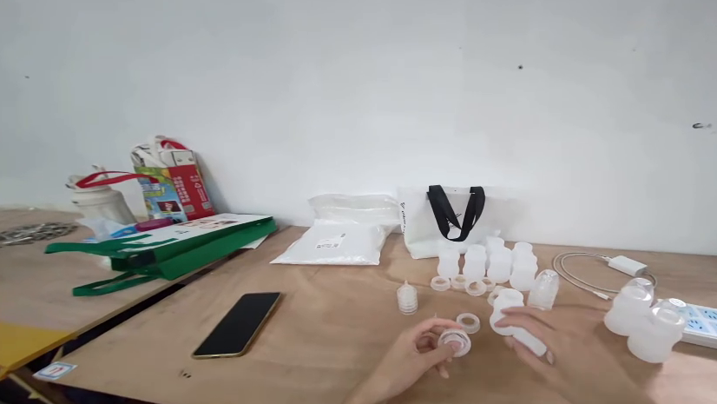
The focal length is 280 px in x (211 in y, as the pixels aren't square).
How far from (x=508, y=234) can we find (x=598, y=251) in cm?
24.9

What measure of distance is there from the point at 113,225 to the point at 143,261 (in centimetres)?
19.7

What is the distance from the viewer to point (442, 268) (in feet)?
2.001

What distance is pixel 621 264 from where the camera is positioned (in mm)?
548

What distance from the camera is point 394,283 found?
626 millimetres

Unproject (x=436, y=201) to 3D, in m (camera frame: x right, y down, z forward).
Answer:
(0.170, -0.003, 0.584)

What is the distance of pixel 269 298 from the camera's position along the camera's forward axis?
63.7 centimetres

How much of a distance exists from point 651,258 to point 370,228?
765 millimetres

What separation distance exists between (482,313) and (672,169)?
621 mm

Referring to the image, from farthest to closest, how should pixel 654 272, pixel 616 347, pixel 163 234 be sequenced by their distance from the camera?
1. pixel 163 234
2. pixel 654 272
3. pixel 616 347

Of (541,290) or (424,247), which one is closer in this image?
(541,290)

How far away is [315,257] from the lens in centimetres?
74.2

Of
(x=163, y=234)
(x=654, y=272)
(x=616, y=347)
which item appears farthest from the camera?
(x=163, y=234)

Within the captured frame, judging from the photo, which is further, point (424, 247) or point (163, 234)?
point (163, 234)

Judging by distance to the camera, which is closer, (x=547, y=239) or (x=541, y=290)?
(x=541, y=290)

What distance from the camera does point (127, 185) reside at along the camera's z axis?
106.7 centimetres

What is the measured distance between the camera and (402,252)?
75.5cm

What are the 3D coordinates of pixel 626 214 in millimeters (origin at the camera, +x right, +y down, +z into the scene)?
(666, 42, 557)

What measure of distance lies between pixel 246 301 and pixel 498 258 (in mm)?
549

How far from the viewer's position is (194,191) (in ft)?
3.320

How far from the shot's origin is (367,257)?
0.684m

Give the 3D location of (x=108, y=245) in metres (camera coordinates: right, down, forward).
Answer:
(-0.559, 0.137, 0.805)

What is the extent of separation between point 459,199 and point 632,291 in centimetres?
38.1
